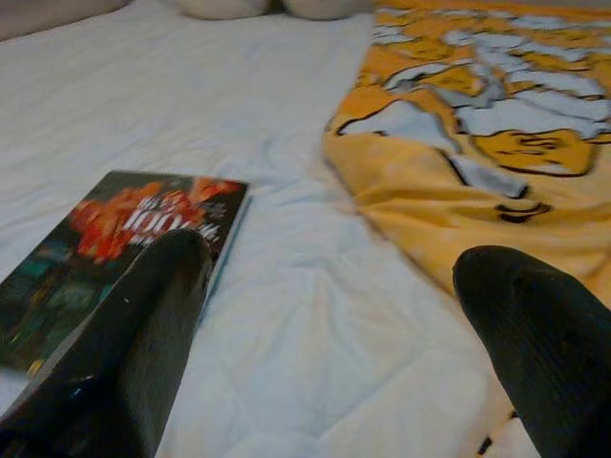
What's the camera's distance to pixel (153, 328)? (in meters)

Pixel (153, 328) sits about 0.067m away.

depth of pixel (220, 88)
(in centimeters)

Maybe 62.4cm.

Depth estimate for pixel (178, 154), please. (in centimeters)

It's 44.5cm away.

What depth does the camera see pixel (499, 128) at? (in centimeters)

About 48.8cm.

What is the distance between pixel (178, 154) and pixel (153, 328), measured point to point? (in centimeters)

My estimate is 40.8cm.

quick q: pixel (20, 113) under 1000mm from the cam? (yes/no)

Yes.

